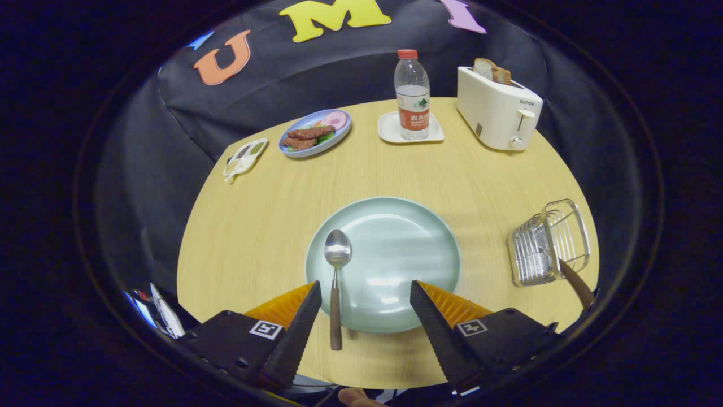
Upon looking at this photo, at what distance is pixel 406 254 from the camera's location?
225 millimetres

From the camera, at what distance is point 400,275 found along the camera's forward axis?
213 millimetres

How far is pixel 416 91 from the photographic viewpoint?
0.236 metres

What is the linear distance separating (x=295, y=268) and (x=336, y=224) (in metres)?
0.102

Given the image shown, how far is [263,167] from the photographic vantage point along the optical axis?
0.413 meters

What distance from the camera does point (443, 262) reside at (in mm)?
206

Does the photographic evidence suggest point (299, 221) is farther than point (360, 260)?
Yes

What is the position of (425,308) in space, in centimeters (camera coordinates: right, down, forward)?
(3.9, 7.8, 10.0)

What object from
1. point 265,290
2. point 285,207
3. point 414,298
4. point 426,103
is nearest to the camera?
point 414,298

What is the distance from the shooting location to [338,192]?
31.5 centimetres

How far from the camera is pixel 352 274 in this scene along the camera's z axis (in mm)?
225

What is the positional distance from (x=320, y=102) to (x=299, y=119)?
134 mm

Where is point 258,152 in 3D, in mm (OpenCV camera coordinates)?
(-313, -180, 436)

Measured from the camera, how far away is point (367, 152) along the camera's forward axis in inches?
14.11

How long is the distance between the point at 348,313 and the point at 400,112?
38.6 centimetres

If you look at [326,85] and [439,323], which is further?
[326,85]

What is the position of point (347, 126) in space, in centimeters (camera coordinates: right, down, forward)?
(-4.5, -21.6, 38.5)

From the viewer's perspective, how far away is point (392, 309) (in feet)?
0.617

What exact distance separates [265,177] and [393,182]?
304 mm

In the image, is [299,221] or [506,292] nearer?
[506,292]

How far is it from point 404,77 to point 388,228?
27.8 cm

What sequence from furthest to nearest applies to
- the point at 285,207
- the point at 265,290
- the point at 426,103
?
the point at 285,207
the point at 426,103
the point at 265,290

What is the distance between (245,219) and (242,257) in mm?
98
